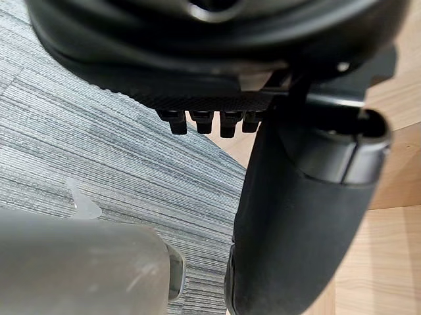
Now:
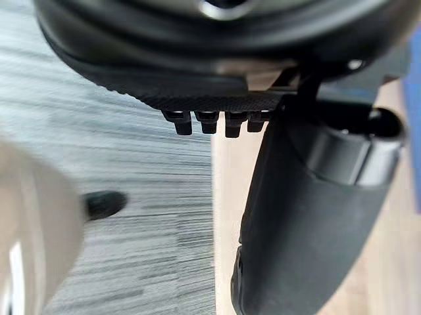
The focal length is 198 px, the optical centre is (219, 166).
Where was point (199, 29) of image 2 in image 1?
on the gripper
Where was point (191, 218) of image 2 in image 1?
[214, 285]
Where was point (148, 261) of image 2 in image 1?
out of view
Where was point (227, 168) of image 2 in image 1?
hidden
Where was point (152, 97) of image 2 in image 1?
on the gripper
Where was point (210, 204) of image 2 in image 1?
hidden
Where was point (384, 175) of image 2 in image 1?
on the gripper
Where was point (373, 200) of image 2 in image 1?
on the gripper
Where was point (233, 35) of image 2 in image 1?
on the gripper
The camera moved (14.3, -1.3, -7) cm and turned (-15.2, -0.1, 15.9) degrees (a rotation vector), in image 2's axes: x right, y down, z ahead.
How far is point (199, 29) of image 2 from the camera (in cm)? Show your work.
In image 1: it moves with the camera, so can't triangulate
Depth by eye ≈ 3.9 cm
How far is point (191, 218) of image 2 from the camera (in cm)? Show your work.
In image 1: (214, 285)
Lens distortion: small
Corrected for the turn = (214, 285) rotated by (15.2, 0.1, -15.9) degrees = (237, 220)
Disparity in x = 237 - 191 = 46 px
Pixels from centre = 237 - 219 = 18 px
Depth = (focal length * move right - pixels from centre * move ahead) / disparity = (198 * 14.3 - 18 * (-7)) / 46 = (2831.4 - (-126)) / 46 = 2957.4 / 46 = 64.3 cm
